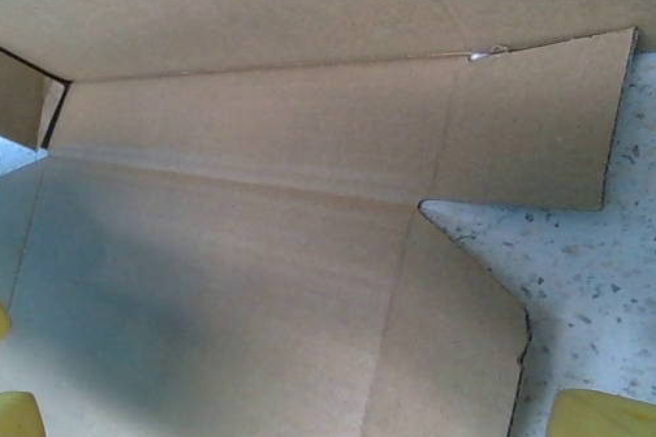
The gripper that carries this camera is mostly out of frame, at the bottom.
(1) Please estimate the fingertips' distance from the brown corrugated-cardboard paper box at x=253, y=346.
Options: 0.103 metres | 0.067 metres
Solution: 0.103 metres
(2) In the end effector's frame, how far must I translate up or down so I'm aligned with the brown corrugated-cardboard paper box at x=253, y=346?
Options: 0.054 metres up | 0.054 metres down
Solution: 0.054 metres down
